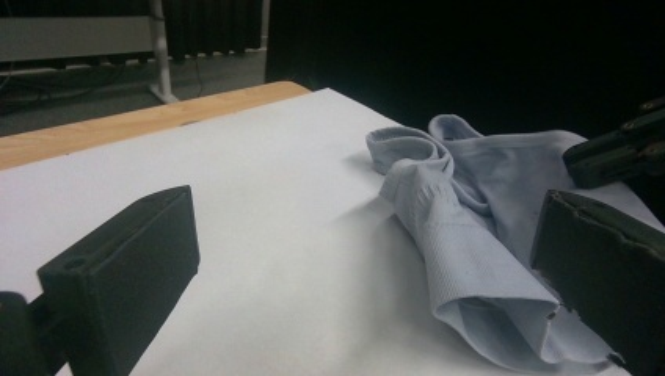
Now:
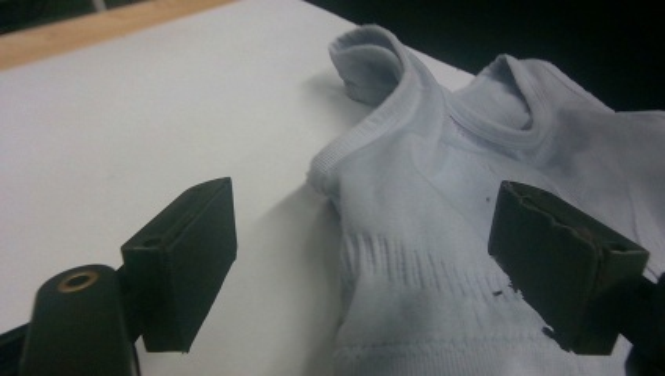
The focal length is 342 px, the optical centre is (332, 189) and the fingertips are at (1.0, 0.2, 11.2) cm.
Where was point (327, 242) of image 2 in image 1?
[390, 241]
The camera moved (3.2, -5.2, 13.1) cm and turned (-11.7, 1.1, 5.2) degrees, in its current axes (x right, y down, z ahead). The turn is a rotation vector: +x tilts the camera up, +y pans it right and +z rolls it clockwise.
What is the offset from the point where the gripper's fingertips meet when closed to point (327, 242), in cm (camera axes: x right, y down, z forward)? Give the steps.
Same point in image 1: (390, 241)
Lens distortion: small
Corrected for the turn = (390, 241) rotated by (11.7, -1.1, -5.2) degrees = (384, 166)
Disparity in y = 166 - 242 = -76 px
Pixels from centre = 166 - 189 = -23 px
Depth = (focal length · move down - pixels from centre · move ahead) / disparity = (342 · (-5.2) - (-23) · 13.1) / (-76) = (-1778.4 - (-301.3)) / (-76) = -1477.1 / (-76) = 19.4 cm
Right of the camera = (x - centre x) · depth / focal length = (327 - 332) · 19.4 / 342 = -0.3 cm
Down from the camera = (y - centre y) · depth / focal length = (242 - 189) · 19.4 / 342 = 3.0 cm
From the fingertips = (right, down, depth) - fingertips = (-0.3, 3.0, 19.4) - (1.0, 0.2, 11.2) = (-1.3, 2.8, 8.2) cm
Would closing now pinch that exact spot? no
